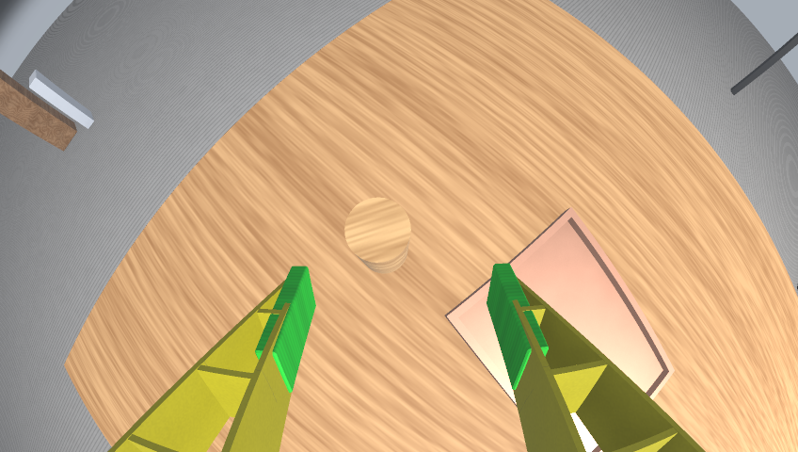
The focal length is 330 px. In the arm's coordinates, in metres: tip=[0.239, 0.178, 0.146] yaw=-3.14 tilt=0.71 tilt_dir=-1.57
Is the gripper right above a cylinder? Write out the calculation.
Cylinder: at (378, 234)
Where the gripper would land if lowered straight down: (400, 293)
Error right in the image ≈ -0.011 m
Error up in the image ≈ 0.030 m
Image right, in the arm's axes = (cos(yaw), sin(yaw)) = (cos(-3.14), sin(-3.14)) = (-1.000, -0.002)
Image up, in the arm's axes = (-sin(yaw), cos(yaw)) = (0.002, -1.000)
Move = error right · image right + error up · image up = -0.011 · (-1.000, -0.002) + 0.030 · (0.002, -1.000) = (0.011, -0.030) m
Goal = tip + move = (0.239, 0.178) + (0.011, -0.030) = (0.250, 0.148) m
Distance to move = √(0.011² + (-0.030)²) = 0.032 m
Lined up (within 0.02 m)? 0.032 ≥ 0.02, so no
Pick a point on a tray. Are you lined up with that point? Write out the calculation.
Tray: at (581, 300)
Where the gripper would land if lowered straight down: (400, 293)
Error right in the image ≈ 0.148 m
Error up in the image ≈ -0.013 m
Image right, in the arm's axes = (cos(yaw), sin(yaw)) = (cos(-3.14), sin(-3.14)) = (-1.000, -0.002)
Image up, in the arm's axes = (-sin(yaw), cos(yaw)) = (0.002, -1.000)
Move = error right · image right + error up · image up = 0.148 · (-1.000, -0.002) + (-0.013) · (0.002, -1.000) = (-0.148, 0.013) m
Goal = tip + move = (0.239, 0.178) + (-0.148, 0.013) = (0.091, 0.191) m
Distance to move = √((-0.148)² + 0.013²) = 0.149 m
Lined up (within 0.02 m)? 0.149 ≥ 0.02, so no
